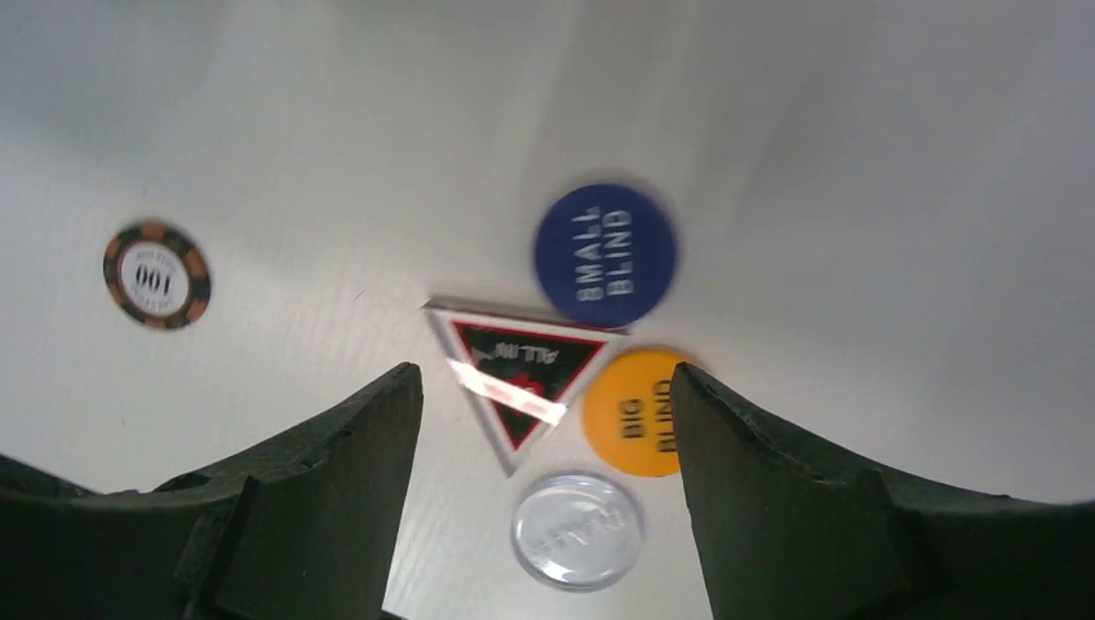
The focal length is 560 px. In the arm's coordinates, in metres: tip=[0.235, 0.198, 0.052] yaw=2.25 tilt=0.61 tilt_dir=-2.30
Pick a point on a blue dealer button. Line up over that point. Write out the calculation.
Blue dealer button: at (606, 239)
Spot straight below the gripper: (561, 322)
Gap right in the image ~ 0.014 m
Gap up in the image ~ 0.029 m
Image right, in the arm's axes = (cos(yaw), sin(yaw)) = (cos(2.25), sin(2.25)) = (-0.628, 0.778)
Image up, in the arm's axes = (-sin(yaw), cos(yaw)) = (-0.778, -0.628)
Move = gap right * image right + gap up * image up = 0.014 * (-0.628, 0.778) + 0.029 * (-0.778, -0.628) = (-0.031, -0.007) m
Goal = tip + move = (0.235, 0.198) + (-0.031, -0.007) = (0.204, 0.191) m
Length of the move = sqrt((-0.031)**2 + (-0.007)**2) = 0.032 m
Lined up already (within 0.02 m)? 0.032 >= 0.02, so no
